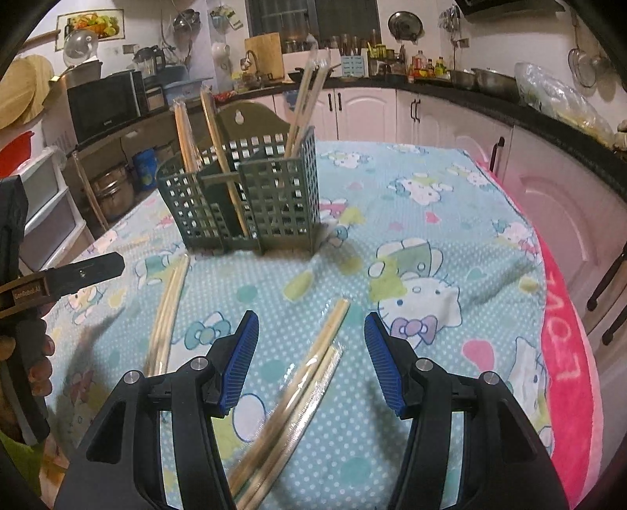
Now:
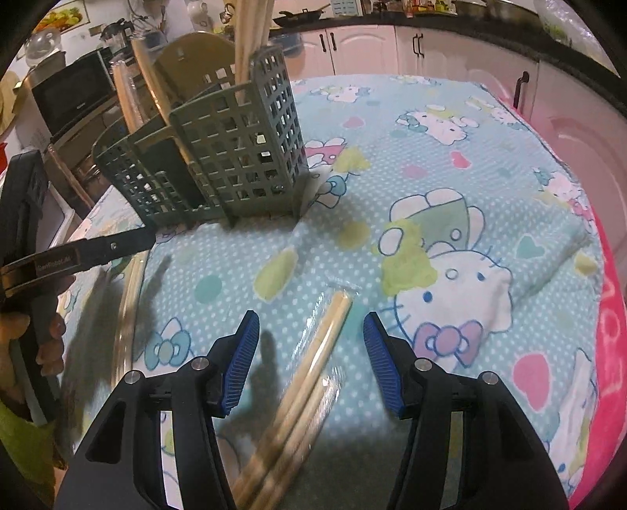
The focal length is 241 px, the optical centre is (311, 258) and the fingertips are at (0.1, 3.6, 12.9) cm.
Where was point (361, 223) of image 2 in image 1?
[357, 258]
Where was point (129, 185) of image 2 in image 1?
[181, 209]
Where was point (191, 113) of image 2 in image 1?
[253, 168]
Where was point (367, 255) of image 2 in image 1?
[360, 277]
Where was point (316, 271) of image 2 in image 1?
[326, 287]
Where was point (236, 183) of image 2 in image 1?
[273, 222]
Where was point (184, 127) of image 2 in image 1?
[246, 177]
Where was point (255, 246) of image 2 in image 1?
[282, 269]
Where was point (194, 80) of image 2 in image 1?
[244, 139]
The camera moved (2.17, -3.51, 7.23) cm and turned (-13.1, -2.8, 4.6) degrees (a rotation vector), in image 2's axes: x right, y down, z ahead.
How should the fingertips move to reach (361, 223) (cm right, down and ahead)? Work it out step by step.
Same point in image 1: (357, 258)
Lens distortion: too large to triangulate
Estimated depth ≈ 16.1 cm
Right of the camera = (x - centre x) · depth / focal length = (361 - 311) · 16.1 / 241 = 3.3 cm
Down from the camera = (y - centre y) · depth / focal length = (223 - 258) · 16.1 / 241 = -2.3 cm
From the fingertips = (right, down, depth) - fingertips = (3.3, -2.3, 16.1) - (0.1, 3.6, 12.9) = (3.2, -5.9, 3.2) cm
If I closed now, would that point be between the fingertips? no
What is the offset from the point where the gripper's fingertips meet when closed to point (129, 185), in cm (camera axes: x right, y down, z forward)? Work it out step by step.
Same point in image 1: (181, 209)
Lens distortion: too large to triangulate
Estimated depth ≈ 16.9 cm
Right of the camera ≈ -16.9 cm
Down from the camera ≈ -6.7 cm
From the fingertips = (right, down, depth) - fingertips = (-16.9, -6.7, 16.9) - (0.1, 3.6, 12.9) = (-17.0, -10.3, 4.0) cm
If I closed now, would that point be between the fingertips? no
